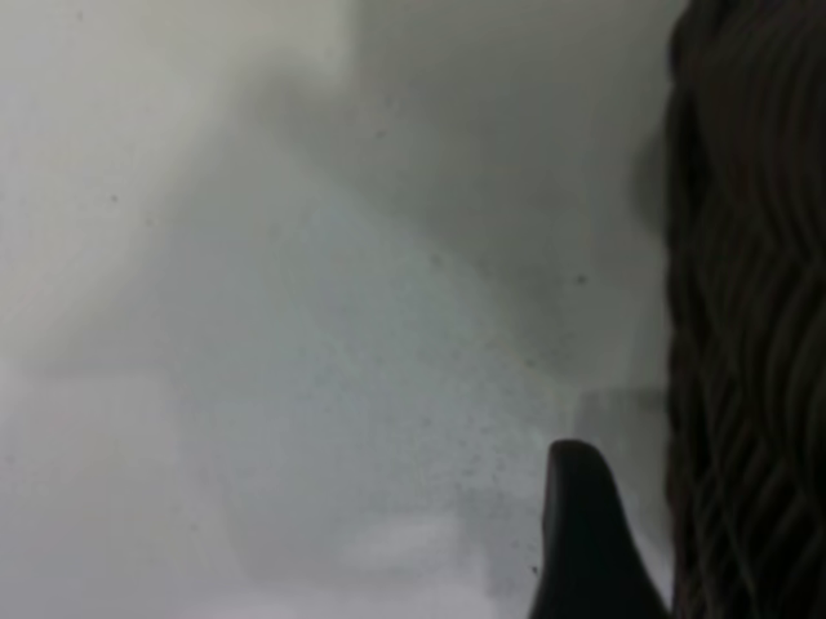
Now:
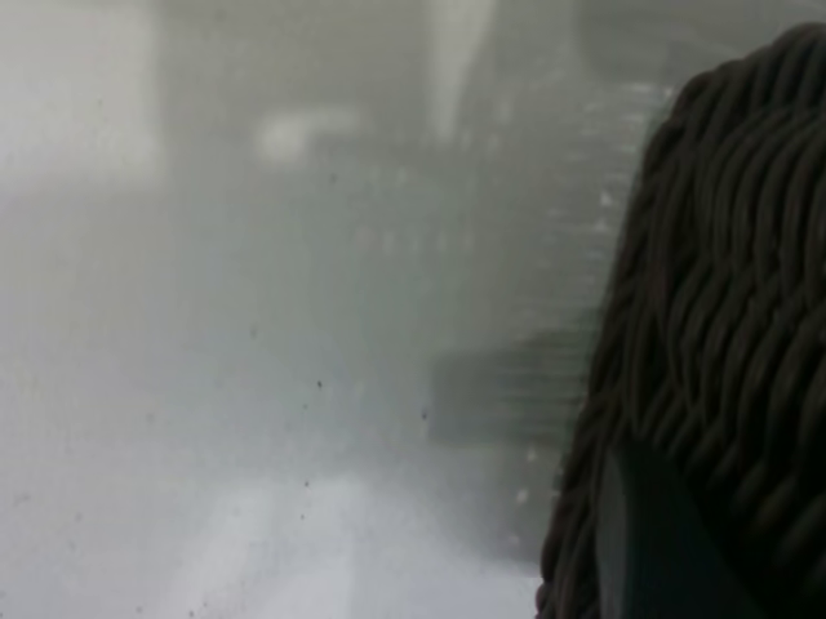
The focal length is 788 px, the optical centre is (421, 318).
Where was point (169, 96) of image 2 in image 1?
out of view
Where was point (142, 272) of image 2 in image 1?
out of view
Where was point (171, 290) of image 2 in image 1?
out of view
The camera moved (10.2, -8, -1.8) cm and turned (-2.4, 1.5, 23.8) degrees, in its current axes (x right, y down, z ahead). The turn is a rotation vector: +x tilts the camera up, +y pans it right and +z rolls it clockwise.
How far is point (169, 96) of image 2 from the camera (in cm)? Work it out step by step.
Match in image 1: out of view, so can't triangulate
Depth ≈ 14.8 cm
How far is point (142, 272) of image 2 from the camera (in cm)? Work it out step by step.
Match in image 1: out of view, so can't triangulate
Depth ≈ 15.6 cm
